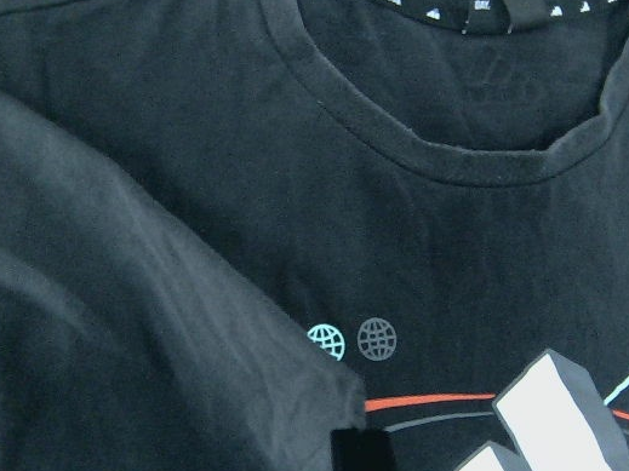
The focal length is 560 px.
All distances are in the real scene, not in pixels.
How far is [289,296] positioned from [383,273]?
4.3cm

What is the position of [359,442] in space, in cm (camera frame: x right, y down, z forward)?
(1.1, 5.0, 13.3)

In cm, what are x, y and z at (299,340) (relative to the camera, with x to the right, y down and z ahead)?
(-0.5, 3.4, 18.2)

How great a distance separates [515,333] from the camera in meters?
0.261

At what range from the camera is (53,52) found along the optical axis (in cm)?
22.7

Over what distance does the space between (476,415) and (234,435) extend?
0.113 metres

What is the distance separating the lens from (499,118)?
0.277 m

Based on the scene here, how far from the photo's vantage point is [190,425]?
0.682ft

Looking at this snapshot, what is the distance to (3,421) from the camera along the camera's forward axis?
0.194 meters

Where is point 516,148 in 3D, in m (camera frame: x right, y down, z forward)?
(0.098, -0.042, 0.276)

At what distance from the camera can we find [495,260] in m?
0.262

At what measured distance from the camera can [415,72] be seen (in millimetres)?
265

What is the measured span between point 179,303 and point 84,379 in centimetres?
4.6

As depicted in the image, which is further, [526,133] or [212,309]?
[526,133]

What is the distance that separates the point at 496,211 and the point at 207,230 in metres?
0.133

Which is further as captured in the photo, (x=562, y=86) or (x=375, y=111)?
(x=562, y=86)

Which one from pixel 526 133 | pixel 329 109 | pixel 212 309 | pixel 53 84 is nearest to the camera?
pixel 212 309

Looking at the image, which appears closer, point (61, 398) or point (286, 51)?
point (61, 398)

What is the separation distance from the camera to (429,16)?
0.905ft

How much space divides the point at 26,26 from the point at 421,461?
241 mm

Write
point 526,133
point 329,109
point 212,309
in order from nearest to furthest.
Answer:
point 212,309
point 329,109
point 526,133

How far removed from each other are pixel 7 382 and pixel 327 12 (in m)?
0.202

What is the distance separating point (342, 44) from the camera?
0.852ft
